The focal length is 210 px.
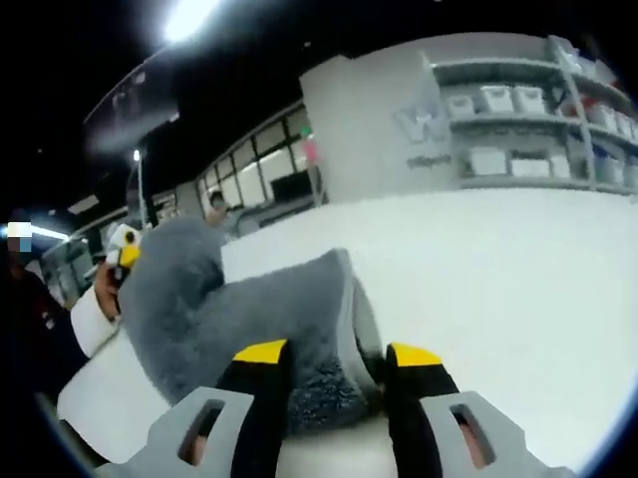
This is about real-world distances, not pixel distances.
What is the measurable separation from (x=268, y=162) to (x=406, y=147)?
295.2cm

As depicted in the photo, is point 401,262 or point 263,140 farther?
point 263,140

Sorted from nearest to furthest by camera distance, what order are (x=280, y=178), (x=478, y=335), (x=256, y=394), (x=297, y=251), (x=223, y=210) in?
(x=256, y=394) < (x=478, y=335) < (x=297, y=251) < (x=223, y=210) < (x=280, y=178)

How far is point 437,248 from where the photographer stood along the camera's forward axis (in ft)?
0.881

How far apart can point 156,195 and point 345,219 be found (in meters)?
5.869

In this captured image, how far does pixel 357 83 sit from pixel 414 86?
0.716 m

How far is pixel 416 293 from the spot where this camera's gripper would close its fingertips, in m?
0.090

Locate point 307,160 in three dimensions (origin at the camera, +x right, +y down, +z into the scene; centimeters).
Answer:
(-32.2, -114.9, 260.0)

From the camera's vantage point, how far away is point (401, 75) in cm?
183.8

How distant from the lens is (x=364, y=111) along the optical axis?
221.2cm

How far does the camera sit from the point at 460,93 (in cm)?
155.1

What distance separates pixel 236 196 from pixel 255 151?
139.6cm

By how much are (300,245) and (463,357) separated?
1.249ft

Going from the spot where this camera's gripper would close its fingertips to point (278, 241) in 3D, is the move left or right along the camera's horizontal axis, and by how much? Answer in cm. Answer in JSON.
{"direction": "left", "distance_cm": 14.8}

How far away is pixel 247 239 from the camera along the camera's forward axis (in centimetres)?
67.9

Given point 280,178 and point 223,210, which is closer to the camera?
point 223,210

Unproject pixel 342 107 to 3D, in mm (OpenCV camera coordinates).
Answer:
(130, -1803, 2266)

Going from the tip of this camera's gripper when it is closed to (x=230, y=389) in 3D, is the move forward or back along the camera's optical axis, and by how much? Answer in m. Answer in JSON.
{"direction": "back", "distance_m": 0.064}

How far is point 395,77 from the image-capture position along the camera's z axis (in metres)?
1.880

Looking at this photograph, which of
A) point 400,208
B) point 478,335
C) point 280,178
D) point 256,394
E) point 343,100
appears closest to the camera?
point 256,394

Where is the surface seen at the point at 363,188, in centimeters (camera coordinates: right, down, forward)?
(39.7, -76.2, 261.1)

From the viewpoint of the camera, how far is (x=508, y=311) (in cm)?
11.8

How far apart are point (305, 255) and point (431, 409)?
0.330 metres

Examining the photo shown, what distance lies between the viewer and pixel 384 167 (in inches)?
95.83

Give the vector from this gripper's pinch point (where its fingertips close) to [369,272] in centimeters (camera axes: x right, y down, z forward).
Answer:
(3.4, -2.6, 12.6)

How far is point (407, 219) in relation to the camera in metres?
0.452

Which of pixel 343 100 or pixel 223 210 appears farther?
pixel 223 210
